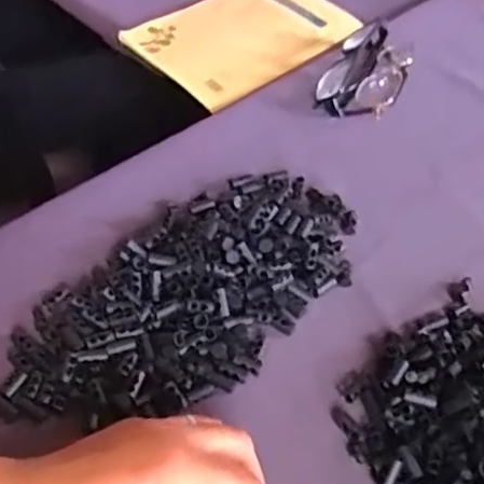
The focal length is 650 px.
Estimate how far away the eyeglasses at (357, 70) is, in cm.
58.1
